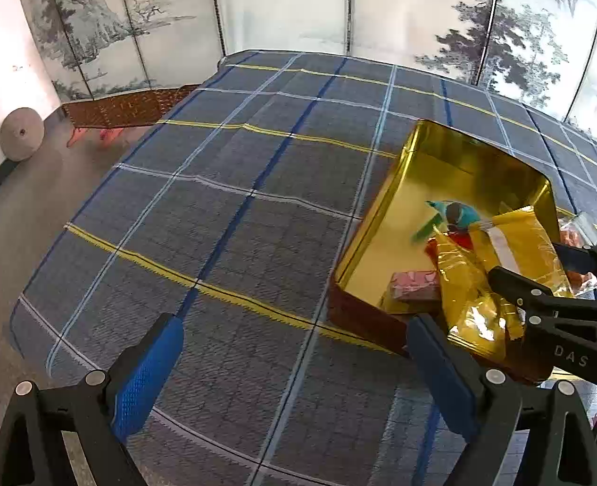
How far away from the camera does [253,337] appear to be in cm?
20.3

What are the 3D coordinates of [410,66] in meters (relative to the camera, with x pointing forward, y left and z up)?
(0.863, -0.414, 0.638)

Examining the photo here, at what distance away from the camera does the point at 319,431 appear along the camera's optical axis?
0.533ft

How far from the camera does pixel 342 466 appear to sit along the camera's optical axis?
14.7 cm

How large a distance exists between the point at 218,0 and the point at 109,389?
3.975ft

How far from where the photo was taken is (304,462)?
0.150m

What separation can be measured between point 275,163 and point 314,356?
0.210m

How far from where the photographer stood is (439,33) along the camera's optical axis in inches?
27.94

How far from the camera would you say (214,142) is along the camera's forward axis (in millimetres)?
344

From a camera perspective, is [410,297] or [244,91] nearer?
[410,297]

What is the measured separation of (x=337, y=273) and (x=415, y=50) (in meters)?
1.016

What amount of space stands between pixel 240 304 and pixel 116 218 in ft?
0.603

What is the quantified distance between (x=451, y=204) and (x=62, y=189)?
1929 mm

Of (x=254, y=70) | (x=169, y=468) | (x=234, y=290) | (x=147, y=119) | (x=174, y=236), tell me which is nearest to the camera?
(x=169, y=468)

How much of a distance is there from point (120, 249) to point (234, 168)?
0.152 m

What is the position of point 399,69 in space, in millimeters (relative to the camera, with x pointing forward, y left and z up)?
(492, -208, 353)

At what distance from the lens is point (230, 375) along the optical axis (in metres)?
0.187

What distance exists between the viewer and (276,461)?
0.150 meters

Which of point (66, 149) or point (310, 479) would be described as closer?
point (310, 479)

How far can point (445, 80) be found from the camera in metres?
0.472

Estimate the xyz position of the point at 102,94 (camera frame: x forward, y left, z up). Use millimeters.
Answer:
(1260, 1162, 870)

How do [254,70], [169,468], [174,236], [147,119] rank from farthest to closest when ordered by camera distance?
[147,119] > [254,70] > [174,236] > [169,468]

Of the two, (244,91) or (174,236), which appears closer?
(174,236)
